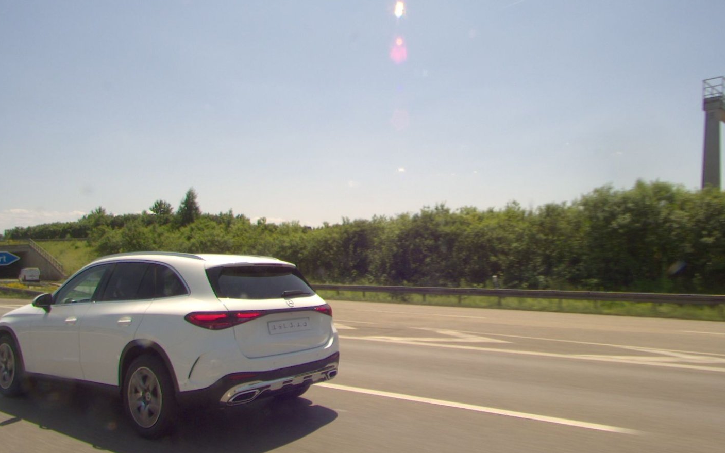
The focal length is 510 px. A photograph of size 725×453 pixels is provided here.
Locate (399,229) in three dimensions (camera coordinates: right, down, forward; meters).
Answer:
(2.25, 0.21, 30.51)

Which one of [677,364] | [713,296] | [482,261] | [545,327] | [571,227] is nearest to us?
[677,364]

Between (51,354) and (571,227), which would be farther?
(571,227)

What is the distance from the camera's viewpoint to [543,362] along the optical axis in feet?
26.6

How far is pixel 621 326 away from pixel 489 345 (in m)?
5.46

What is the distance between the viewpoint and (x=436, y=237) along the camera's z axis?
31308 millimetres

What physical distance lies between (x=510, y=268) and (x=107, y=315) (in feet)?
74.1

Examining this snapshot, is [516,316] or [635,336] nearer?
[635,336]

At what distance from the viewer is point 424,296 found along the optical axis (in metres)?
27.0

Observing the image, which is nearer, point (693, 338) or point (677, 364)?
point (677, 364)

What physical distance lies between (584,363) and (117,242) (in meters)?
72.5

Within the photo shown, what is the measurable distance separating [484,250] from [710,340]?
1778 centimetres

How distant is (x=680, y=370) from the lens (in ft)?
23.6

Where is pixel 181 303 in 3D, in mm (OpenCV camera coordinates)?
(-1645, 683, 4725)

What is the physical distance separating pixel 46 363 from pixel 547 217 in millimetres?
22940

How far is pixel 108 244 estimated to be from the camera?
7263 centimetres

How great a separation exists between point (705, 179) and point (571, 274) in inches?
395

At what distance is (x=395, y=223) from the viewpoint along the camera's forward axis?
33.2m

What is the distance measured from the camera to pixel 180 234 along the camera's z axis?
5676 centimetres

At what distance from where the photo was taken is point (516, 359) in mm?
8364

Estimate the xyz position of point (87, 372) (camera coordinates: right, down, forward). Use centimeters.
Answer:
(-272, 141, 516)

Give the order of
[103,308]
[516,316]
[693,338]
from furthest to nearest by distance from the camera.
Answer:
[516,316], [693,338], [103,308]

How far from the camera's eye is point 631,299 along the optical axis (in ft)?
55.4
